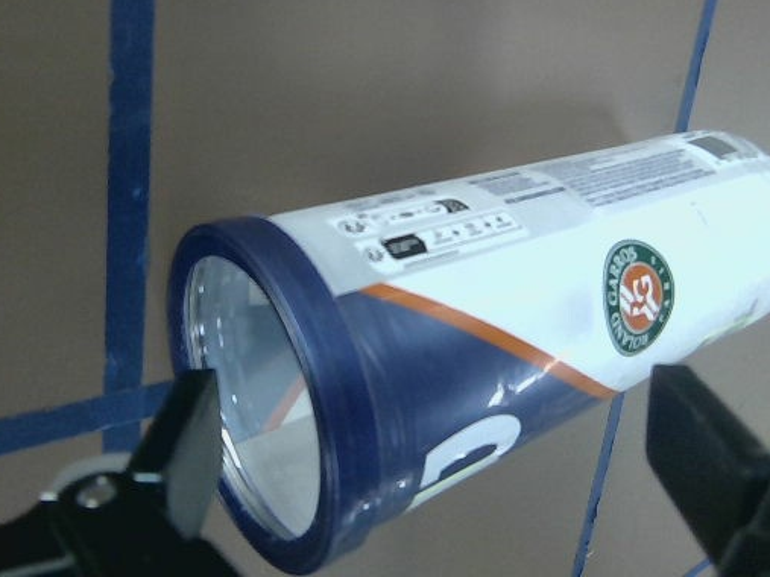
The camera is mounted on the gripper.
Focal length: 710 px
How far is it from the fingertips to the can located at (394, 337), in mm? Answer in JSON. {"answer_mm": 29}
